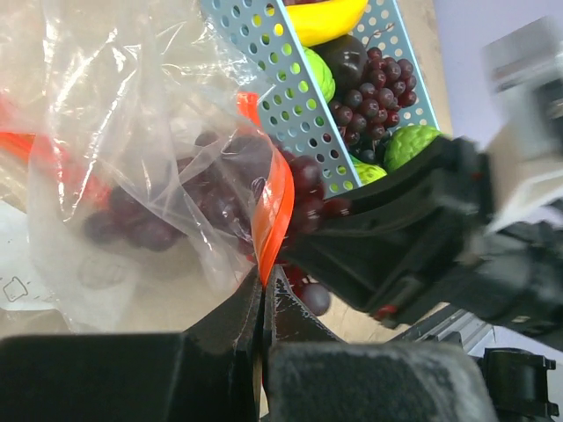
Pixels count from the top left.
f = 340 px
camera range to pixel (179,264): 21.9 centimeters
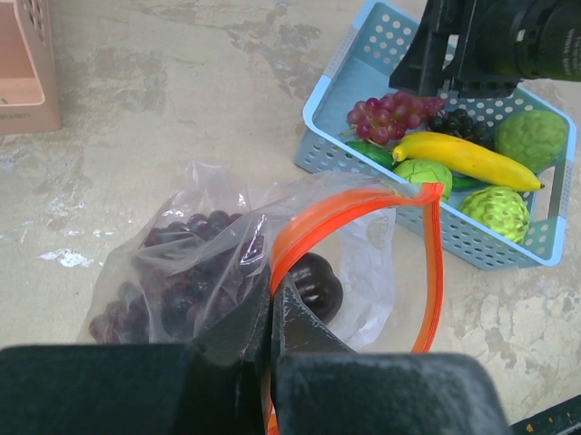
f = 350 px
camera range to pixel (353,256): 37.1 centimeters
